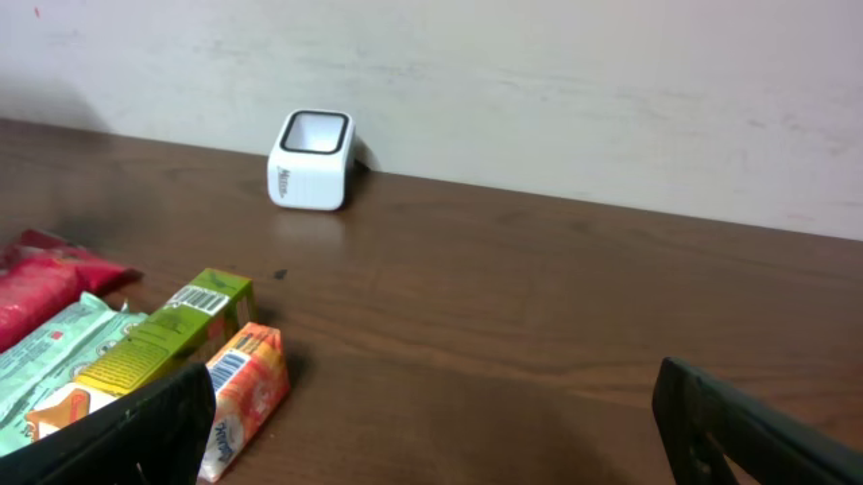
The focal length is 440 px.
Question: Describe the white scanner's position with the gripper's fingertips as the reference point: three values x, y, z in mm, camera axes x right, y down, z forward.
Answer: [-129, -122, 390]

